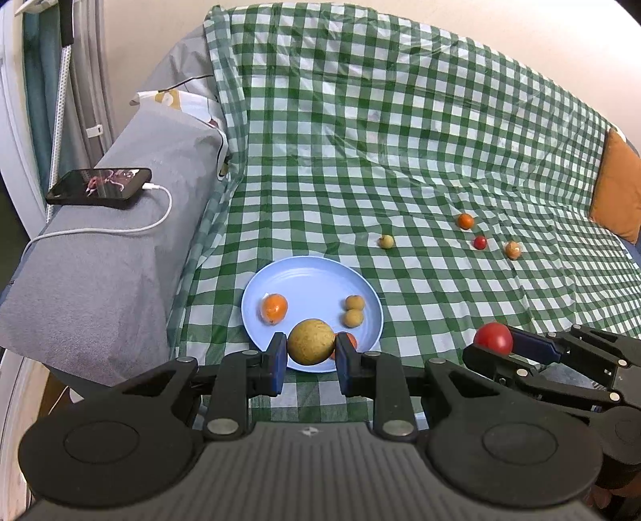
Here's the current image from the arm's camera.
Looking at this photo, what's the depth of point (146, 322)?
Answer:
28.6 centimeters.
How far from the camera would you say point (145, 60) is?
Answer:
66.7 centimeters.
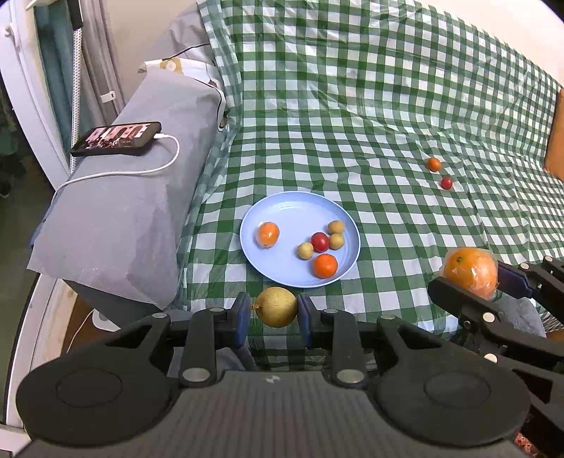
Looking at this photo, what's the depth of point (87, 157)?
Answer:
32.2 centimeters.
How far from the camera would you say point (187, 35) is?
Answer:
52.4 centimeters.
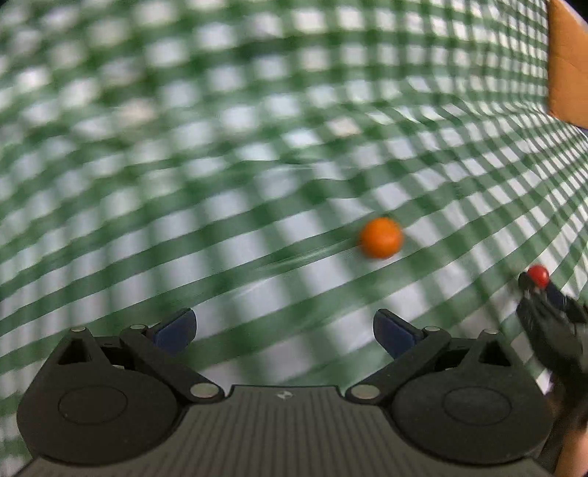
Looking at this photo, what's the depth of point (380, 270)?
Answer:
24.4 centimeters.
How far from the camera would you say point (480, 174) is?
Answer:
30.5 centimeters.
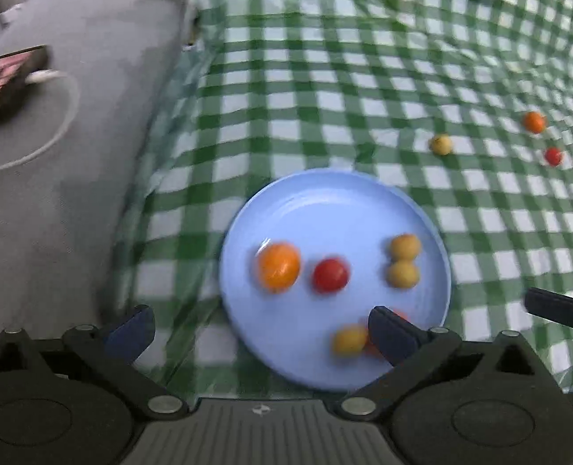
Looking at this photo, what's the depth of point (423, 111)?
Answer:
40.0 centimeters.
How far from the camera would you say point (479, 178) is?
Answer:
35.6 centimeters.
